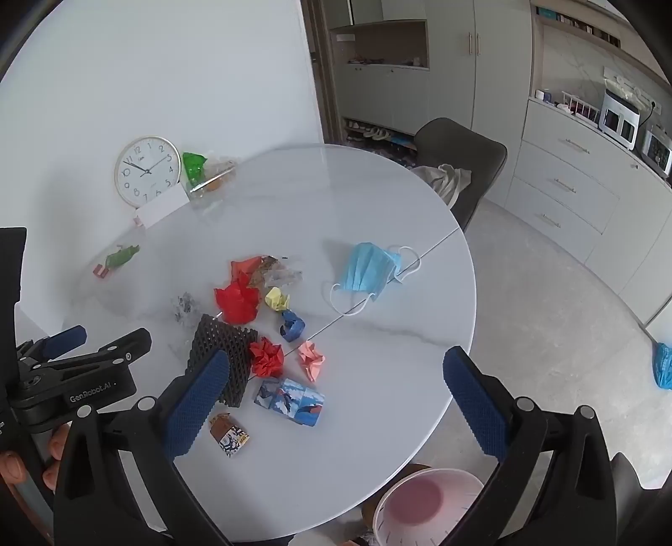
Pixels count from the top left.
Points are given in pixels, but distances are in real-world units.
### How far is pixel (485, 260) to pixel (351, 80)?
Just about 213 cm.

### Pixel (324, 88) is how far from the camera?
Roughly 230 cm from the viewpoint.

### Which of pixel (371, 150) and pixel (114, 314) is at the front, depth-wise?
Pixel (114, 314) is nearer.

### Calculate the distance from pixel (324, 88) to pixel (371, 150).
Looks like 92 cm.

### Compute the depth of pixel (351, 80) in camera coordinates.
206 cm, roughly.

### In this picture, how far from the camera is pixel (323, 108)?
It's 249 cm away.

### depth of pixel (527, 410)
Maybe 6 cm.

